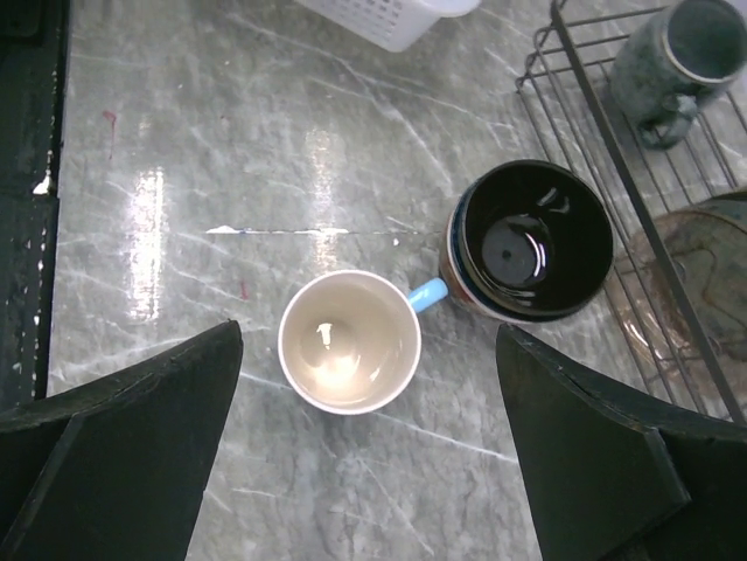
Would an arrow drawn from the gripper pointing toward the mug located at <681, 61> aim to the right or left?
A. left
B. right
B
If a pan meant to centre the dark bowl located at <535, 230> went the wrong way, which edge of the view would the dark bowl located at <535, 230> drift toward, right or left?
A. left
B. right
B
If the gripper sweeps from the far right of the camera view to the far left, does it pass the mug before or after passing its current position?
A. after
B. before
B
